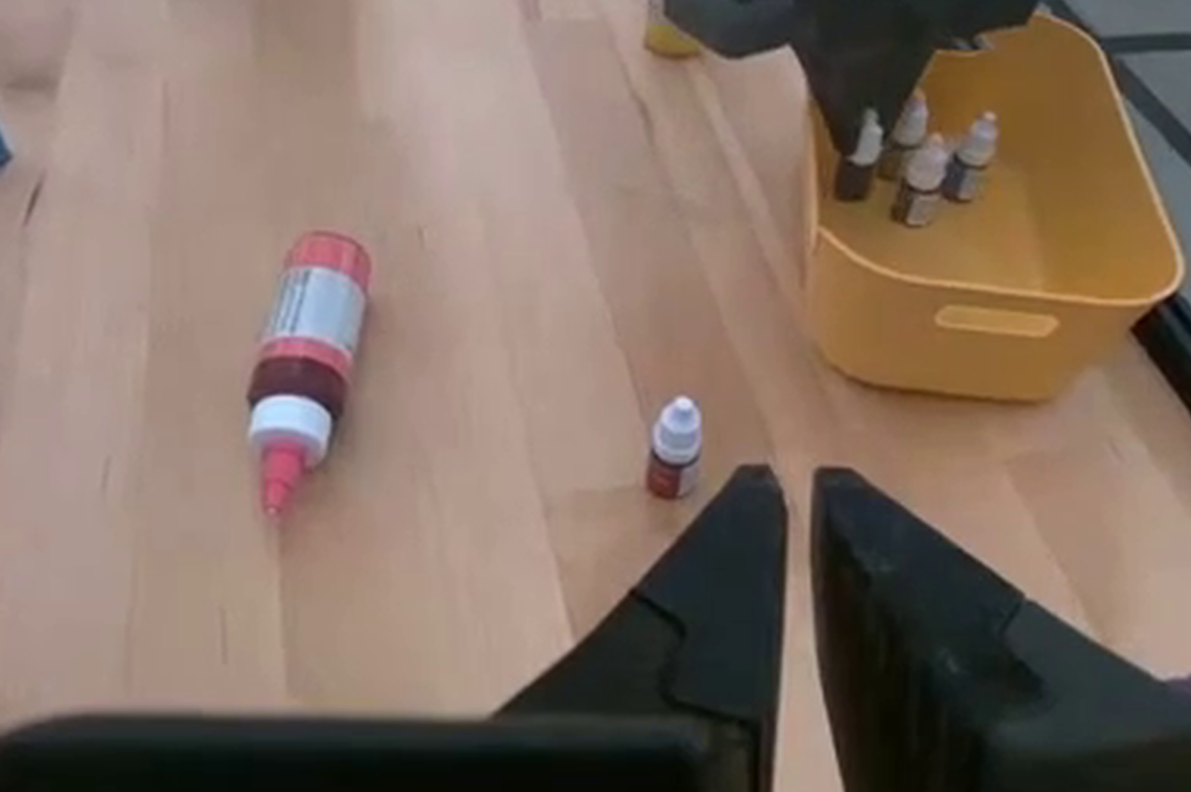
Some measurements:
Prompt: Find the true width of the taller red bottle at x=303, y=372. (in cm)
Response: 3.2 cm or so.

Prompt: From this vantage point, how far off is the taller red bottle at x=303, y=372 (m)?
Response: I'd say 0.368 m.

